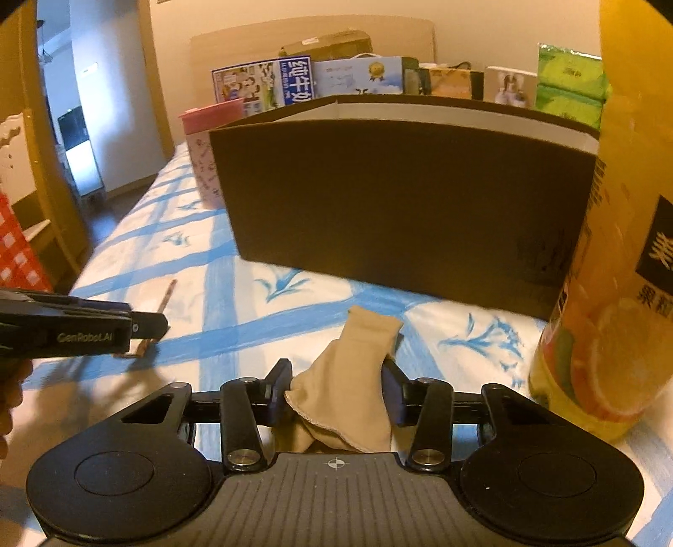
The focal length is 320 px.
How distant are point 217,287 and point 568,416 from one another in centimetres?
25.8

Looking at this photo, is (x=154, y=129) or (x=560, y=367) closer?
(x=560, y=367)

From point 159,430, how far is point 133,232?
39.6cm

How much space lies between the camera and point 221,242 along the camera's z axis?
30.5 centimetres

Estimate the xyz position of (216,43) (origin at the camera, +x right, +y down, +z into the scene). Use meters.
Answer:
(-0.597, -1.232, 1.121)

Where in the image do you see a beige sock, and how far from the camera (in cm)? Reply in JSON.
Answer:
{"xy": [351, 379], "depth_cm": 13.8}

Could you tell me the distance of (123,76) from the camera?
1.74 meters

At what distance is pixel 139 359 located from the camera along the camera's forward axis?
18.6cm

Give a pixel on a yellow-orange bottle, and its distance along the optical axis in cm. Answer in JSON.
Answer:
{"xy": [605, 320], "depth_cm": 9.1}

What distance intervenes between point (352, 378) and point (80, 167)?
337.7cm

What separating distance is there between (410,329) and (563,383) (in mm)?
101

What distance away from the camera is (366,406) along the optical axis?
0.13 m

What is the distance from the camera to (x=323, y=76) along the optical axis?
2.488 ft

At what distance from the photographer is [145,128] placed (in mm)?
2095

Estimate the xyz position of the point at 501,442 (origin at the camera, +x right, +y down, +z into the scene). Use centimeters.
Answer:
(4.0, 3.7, 6.2)

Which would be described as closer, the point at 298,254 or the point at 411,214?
the point at 411,214

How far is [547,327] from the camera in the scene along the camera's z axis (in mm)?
144

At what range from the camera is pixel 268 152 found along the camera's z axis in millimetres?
193

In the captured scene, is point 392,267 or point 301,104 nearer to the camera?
point 392,267
